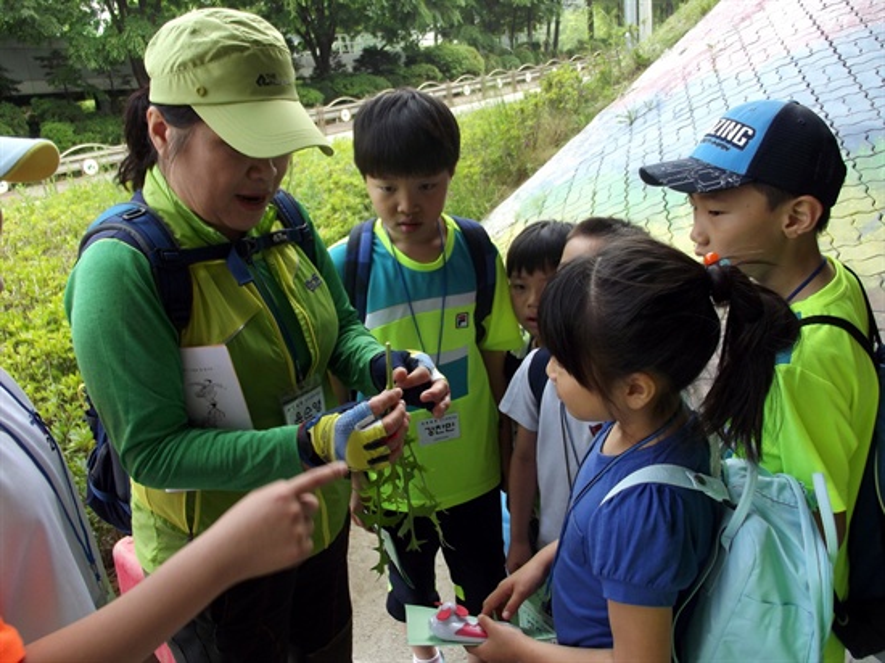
Let me know whether the green baseball cap @ (232, 81) is farther from the camera than 230 centimeters.
Answer: No
Distance of the red object in hand @ (456, 625) from the lens? Tell me briefly.
Answer: I'd estimate 129 centimeters.
How far does the black baseball cap with white text @ (760, 153) lie from the point of view of this shot? Tell me briefly.
Answer: Maybe 135 centimeters.
Is the camera more than 66 centimeters away from the white paper card @ (213, 390)?
Answer: Yes
If you stretched a string from the green baseball cap @ (232, 81) straight to the white paper card @ (213, 390), how long would it be? Tell me briefly.
Answer: Estimated: 37 centimeters.
How much distance lies between the black baseball cap with white text @ (760, 153) and the spot at (221, 115), point to point? Tell me briefly.
Answer: I get 71 centimeters.
For the log: distance between the spot at (150, 290) and the red object in hand @ (456, 625)? Tell me briefly.
Answer: Best guess: 57 centimeters.
